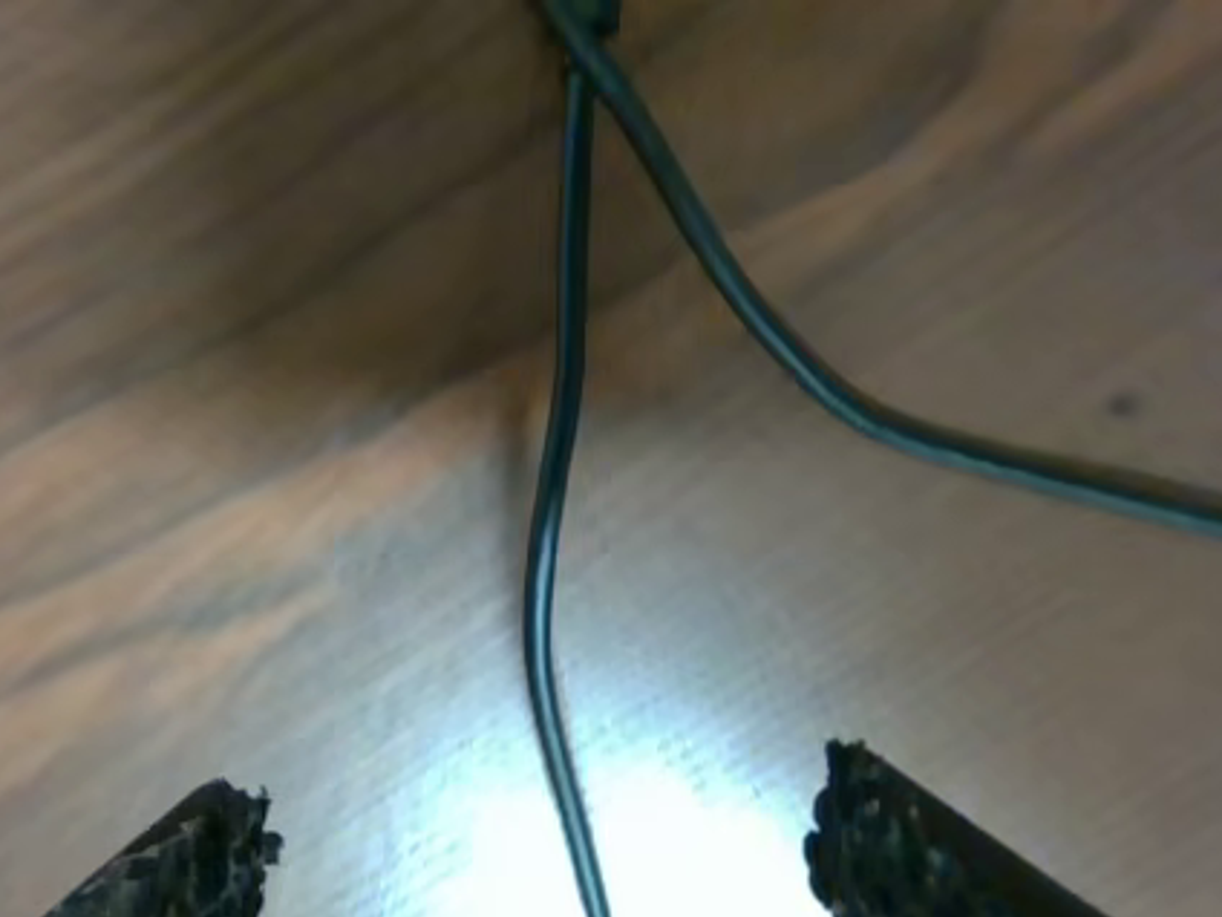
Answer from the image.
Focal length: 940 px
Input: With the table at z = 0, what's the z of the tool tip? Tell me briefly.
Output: I'd estimate 7.3 cm.
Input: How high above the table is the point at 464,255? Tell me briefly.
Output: It's 0.0 cm up.
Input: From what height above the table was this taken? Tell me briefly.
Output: The camera is at 16.2 cm.
